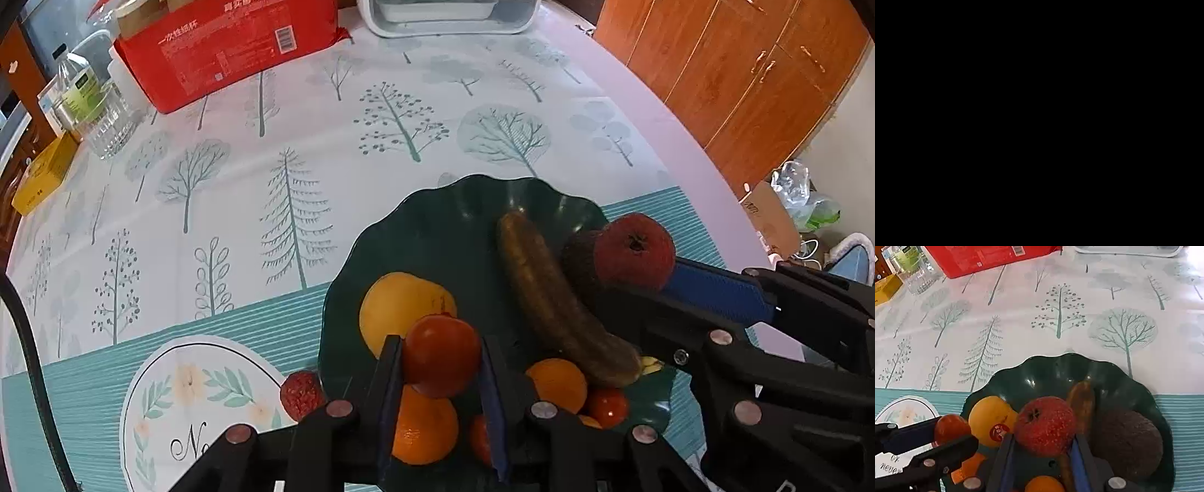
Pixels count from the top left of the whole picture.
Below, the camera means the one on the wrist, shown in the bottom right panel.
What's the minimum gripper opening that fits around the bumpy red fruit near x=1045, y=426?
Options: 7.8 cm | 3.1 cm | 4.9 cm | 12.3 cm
3.1 cm
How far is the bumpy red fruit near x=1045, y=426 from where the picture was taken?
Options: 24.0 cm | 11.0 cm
11.0 cm
